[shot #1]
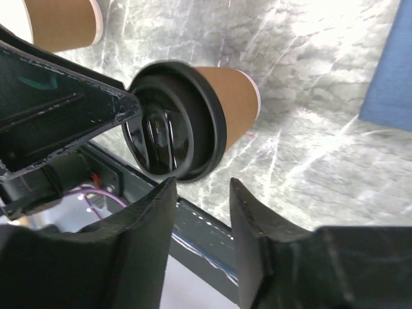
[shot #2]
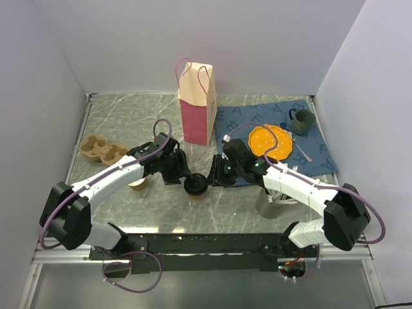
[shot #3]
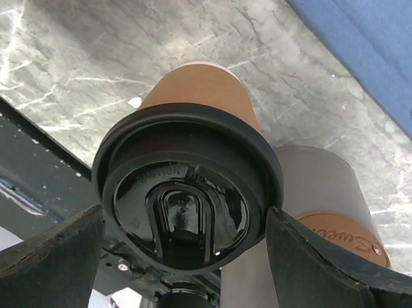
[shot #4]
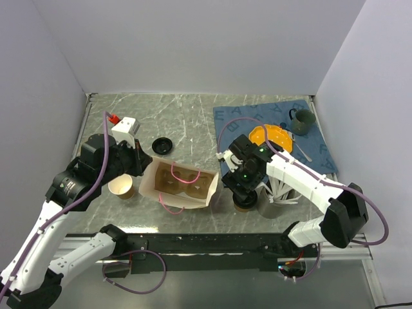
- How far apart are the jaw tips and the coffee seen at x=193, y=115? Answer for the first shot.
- 4.1 cm
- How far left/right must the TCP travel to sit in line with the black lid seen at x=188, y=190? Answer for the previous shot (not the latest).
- 0.2 cm right
